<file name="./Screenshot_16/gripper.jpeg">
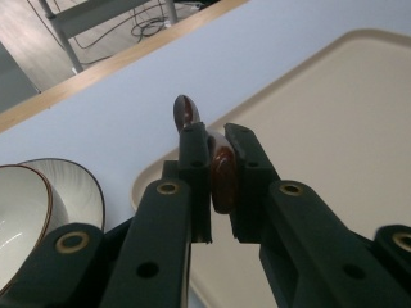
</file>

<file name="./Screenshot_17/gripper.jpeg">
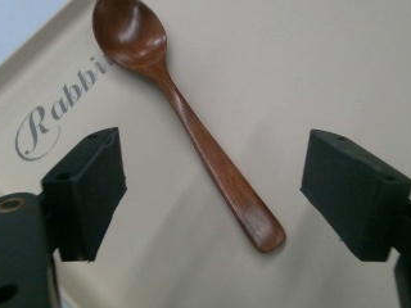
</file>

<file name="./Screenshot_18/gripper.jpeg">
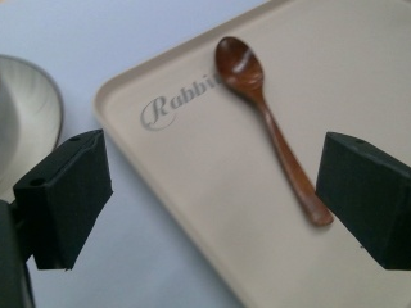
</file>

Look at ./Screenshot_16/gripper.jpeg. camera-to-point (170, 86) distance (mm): 382
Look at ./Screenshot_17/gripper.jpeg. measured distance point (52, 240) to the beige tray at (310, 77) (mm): 150
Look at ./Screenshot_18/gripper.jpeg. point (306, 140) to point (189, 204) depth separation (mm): 32
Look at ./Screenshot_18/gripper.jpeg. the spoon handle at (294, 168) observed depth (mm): 205
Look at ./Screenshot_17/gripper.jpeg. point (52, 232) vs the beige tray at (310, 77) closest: point (52, 232)
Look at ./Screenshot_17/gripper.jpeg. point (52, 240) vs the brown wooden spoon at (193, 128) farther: brown wooden spoon at (193, 128)
